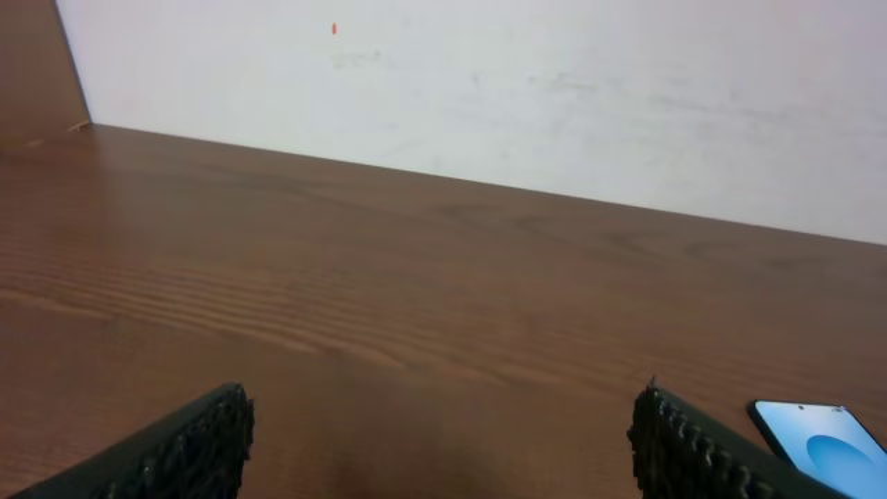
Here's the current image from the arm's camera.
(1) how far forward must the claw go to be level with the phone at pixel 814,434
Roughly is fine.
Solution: 15 cm.
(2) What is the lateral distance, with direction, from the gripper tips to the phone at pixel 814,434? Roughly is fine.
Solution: Right: 25 cm.
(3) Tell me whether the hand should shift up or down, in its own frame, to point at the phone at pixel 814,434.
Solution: Down.
